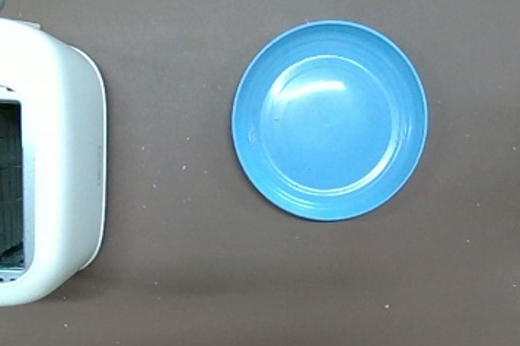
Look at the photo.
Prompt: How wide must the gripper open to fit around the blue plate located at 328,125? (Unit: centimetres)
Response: Probably around 19.7 centimetres.

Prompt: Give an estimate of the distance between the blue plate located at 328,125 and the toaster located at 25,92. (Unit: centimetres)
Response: approx 30.2 centimetres

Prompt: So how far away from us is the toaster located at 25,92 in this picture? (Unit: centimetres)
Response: 41.6 centimetres.

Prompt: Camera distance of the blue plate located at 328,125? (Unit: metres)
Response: Looks like 0.588 metres.

